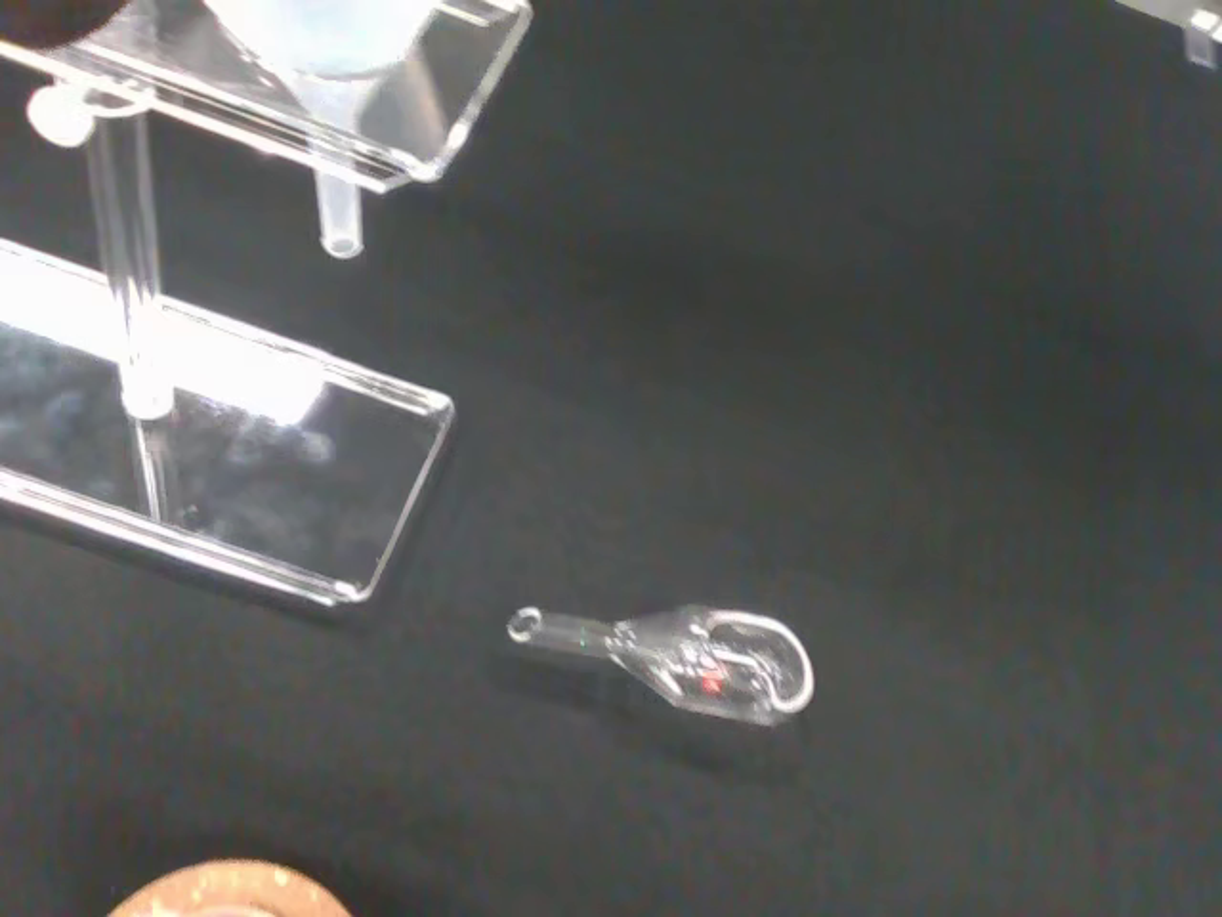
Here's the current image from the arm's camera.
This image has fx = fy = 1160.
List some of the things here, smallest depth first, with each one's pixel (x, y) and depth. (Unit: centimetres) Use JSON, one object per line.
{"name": "clear plastic object", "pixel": [113, 130], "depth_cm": 31.4}
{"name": "clear plastic object", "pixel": [747, 667], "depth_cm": 40.7}
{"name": "clear acrylic stand", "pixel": [132, 413], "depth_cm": 41.4}

